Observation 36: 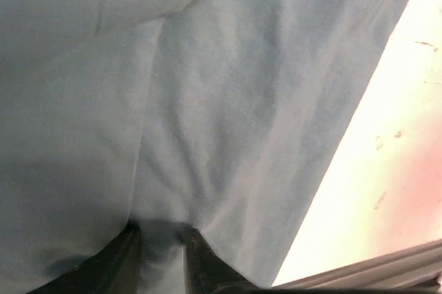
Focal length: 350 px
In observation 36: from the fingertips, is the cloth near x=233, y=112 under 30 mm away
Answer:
No.
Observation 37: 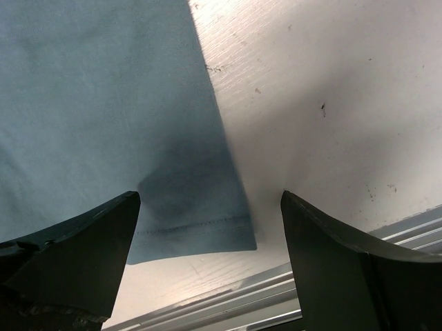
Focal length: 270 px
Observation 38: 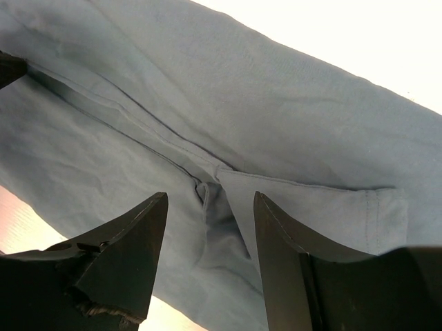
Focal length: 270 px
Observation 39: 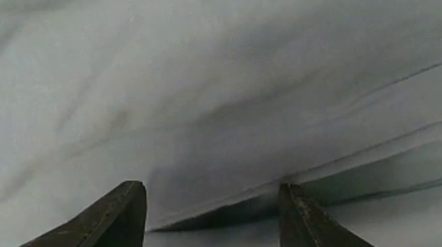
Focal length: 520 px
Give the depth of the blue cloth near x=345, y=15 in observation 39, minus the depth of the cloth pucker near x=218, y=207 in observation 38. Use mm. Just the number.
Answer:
-70
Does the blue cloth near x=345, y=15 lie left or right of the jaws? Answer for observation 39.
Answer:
right
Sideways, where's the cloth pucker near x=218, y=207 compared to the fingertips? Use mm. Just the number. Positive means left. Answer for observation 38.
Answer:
-4
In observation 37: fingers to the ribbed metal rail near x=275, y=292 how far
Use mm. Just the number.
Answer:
96
